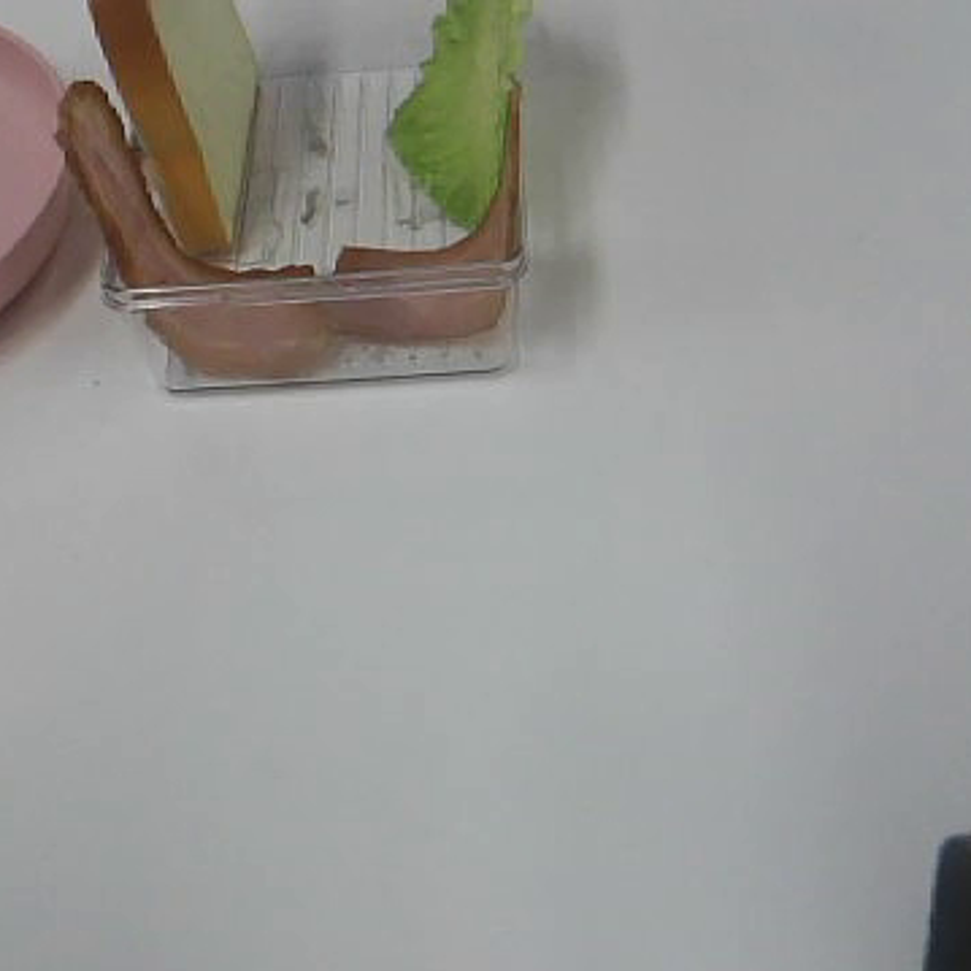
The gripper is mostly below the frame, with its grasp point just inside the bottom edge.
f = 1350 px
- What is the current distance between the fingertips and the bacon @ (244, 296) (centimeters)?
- Roughly 32.2 centimeters.
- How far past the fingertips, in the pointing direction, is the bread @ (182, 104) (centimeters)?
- Roughly 34.4 centimeters.
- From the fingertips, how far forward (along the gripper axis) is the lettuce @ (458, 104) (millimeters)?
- Roughly 371 millimeters.
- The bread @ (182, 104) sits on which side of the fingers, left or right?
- Left.
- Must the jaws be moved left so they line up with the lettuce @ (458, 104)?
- No.
